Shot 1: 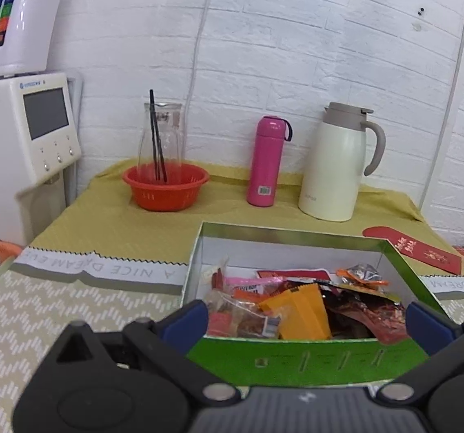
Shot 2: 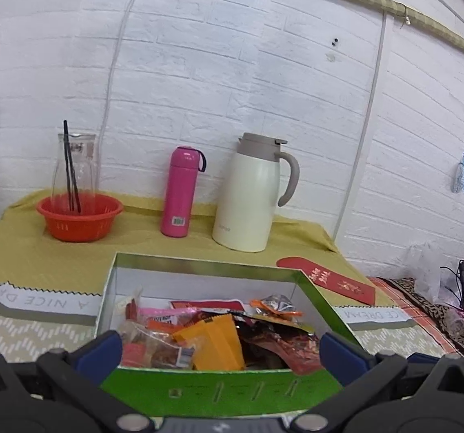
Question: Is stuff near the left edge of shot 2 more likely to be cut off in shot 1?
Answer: no

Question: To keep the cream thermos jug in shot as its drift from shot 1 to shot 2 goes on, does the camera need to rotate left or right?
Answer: left

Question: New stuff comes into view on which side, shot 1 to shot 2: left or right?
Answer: right

